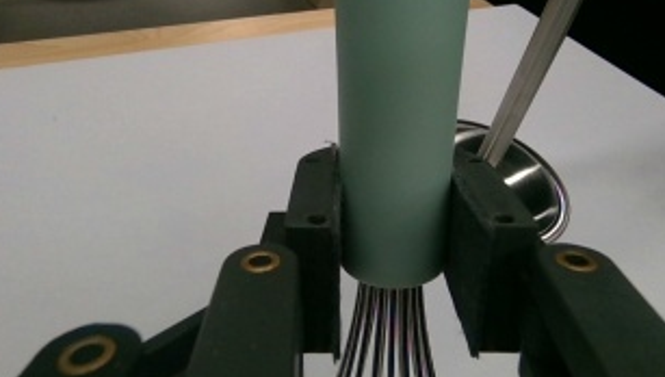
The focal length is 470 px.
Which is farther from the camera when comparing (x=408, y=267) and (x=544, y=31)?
(x=544, y=31)

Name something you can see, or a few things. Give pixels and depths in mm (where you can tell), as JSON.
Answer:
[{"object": "mint-green handle", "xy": [403, 85], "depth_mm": 79}, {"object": "wires", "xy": [382, 356]}]

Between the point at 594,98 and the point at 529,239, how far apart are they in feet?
1.639

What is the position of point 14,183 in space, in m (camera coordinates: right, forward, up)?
(-0.207, 0.308, 0.004)

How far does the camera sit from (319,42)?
19.37 inches

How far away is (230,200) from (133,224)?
0.063 meters

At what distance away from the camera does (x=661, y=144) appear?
455 millimetres

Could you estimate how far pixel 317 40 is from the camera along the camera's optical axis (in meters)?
0.496

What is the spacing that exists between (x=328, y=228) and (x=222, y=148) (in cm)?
29.7

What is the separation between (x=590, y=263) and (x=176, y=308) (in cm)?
23.8

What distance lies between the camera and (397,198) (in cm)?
8.9

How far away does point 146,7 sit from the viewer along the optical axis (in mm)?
1700

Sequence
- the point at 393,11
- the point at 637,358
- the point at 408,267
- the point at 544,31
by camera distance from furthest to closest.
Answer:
the point at 544,31 > the point at 408,267 > the point at 393,11 > the point at 637,358

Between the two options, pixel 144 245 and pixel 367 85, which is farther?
pixel 144 245

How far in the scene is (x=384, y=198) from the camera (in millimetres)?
89

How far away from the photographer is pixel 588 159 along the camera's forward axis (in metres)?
0.418

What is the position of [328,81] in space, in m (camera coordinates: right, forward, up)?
(-0.004, 0.444, 0.103)

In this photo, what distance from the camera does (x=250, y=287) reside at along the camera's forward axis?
2.64 inches
